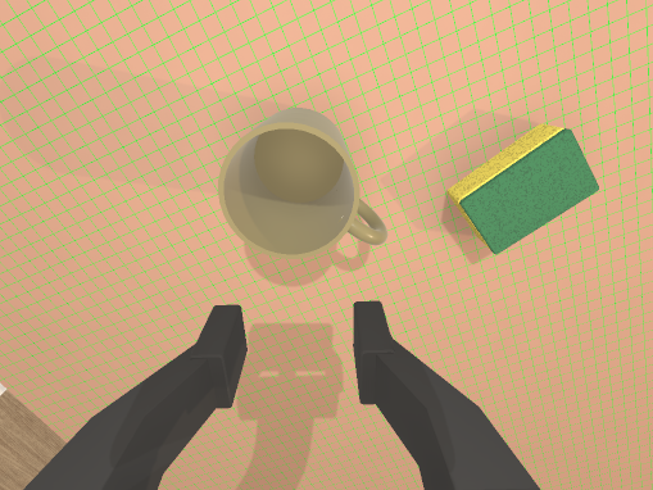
The sponge near (524,186) is how far from the camera?
1) 25.6 centimeters 2) 14.7 centimeters 3) 44.3 centimeters 4) 8.5 centimeters
1) 25.6 centimeters
camera to the spot at (295,221) distance pls
1) 25.3 centimeters 2) 44.7 centimeters 3) 139.3 centimeters 4) 78.9 centimeters
1) 25.3 centimeters
Estimate how far the mug near (294,187) lies from the sponge near (524,186) in the physical scene.
1) 17.1 centimeters 2) 26.8 centimeters 3) 42.2 centimeters
1) 17.1 centimeters
Calculate the distance from the spot at (100,271) to the spot at (554,160).
1) 16.9 centimeters 2) 37.9 centimeters 3) 25.3 centimeters
2) 37.9 centimeters
Camera distance of the mug near (294,187)?
1) 28.6 centimeters 2) 43.5 centimeters
1) 28.6 centimeters
depth from camera for the spot at (554,160)
1) 24.8 centimeters 2) 133.5 centimeters 3) 76.2 centimeters 4) 43.5 centimeters
1) 24.8 centimeters
What is the distance between the spot at (291,205) and the spot at (134,81), measured point to point?
1) 14.3 centimeters 2) 25.8 centimeters
1) 14.3 centimeters
At what distance from the camera does the spot at (580,63) appear?
1) 15.3 centimeters 2) 70.8 centimeters 3) 25.5 centimeters 4) 42.5 centimeters
3) 25.5 centimeters
